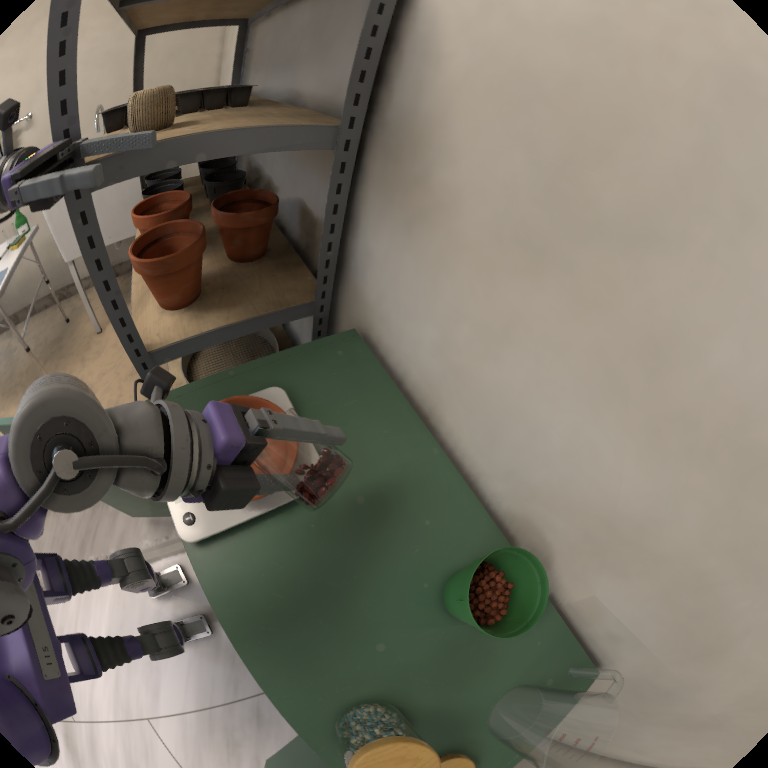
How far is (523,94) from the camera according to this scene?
179 mm

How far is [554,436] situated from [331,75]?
68.0 cm

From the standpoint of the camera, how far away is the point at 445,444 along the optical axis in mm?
488

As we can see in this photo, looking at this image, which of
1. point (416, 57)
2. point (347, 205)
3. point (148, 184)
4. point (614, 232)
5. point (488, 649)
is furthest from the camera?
point (148, 184)

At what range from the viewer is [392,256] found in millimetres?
436

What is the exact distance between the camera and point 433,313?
409 mm

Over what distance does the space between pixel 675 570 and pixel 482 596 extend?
0.773 feet

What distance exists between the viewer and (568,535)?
0.318 m

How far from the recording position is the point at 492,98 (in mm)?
205

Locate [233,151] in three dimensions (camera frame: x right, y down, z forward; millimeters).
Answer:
(-194, -300, 292)

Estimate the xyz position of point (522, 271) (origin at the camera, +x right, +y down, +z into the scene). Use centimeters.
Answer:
(13.7, -11.1, 27.5)

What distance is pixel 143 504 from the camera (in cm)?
71.8

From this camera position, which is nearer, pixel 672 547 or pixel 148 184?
pixel 672 547

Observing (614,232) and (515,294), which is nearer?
(614,232)

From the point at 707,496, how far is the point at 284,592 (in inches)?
18.22

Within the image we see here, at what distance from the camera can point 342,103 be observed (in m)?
0.377

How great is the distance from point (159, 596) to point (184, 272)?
109.5cm

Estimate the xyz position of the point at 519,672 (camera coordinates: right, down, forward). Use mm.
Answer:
(194, 413, 281)

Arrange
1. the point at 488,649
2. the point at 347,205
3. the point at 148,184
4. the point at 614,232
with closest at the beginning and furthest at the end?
the point at 614,232, the point at 488,649, the point at 347,205, the point at 148,184

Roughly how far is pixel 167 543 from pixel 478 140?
1397 millimetres

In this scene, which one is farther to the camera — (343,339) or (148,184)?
(148,184)

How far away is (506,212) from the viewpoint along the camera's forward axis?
26.1cm

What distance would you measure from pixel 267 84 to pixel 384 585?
1.200 metres
